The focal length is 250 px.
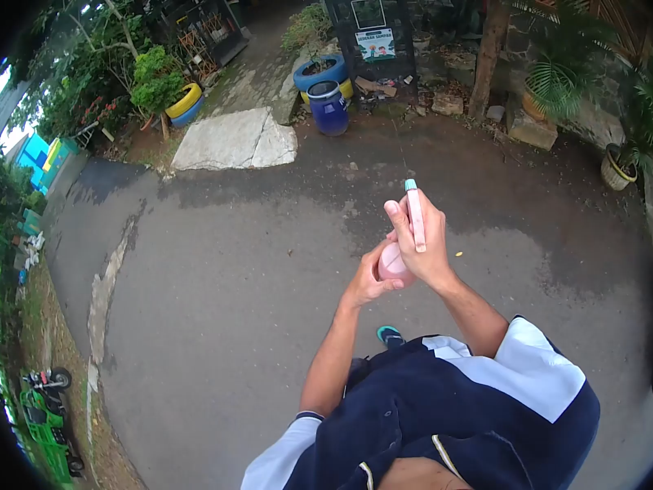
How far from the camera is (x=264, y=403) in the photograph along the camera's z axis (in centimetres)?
141.2

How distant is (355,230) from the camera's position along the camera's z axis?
1902 millimetres

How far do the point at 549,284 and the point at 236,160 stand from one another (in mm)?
3214

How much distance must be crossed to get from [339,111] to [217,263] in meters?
1.743

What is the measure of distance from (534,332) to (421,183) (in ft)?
5.990

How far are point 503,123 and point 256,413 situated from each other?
3.381 metres

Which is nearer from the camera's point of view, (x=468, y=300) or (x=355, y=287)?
(x=468, y=300)

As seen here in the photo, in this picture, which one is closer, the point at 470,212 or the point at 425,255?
the point at 425,255

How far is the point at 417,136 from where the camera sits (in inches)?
82.61

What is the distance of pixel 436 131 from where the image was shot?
2064 millimetres

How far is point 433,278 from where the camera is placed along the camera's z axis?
1.065 ft

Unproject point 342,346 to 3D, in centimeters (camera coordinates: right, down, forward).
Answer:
(2.9, 20.2, 46.9)

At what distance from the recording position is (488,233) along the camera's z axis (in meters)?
1.603

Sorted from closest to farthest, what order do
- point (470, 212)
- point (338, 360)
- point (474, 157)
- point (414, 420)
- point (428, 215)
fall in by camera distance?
point (414, 420)
point (428, 215)
point (338, 360)
point (470, 212)
point (474, 157)

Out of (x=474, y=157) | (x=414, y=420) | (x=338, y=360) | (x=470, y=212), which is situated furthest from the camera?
(x=474, y=157)

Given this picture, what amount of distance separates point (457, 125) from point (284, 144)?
1.752 meters

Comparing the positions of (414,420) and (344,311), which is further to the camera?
(344,311)

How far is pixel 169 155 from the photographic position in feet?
10.206

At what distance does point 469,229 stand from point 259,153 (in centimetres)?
215.4

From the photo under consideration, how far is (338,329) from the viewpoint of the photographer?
47.2cm

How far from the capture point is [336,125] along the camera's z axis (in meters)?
2.139

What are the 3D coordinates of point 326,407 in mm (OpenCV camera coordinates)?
(-5, 321, 422)

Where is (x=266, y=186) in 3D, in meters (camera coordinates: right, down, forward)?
(-0.560, -0.545, 2.254)
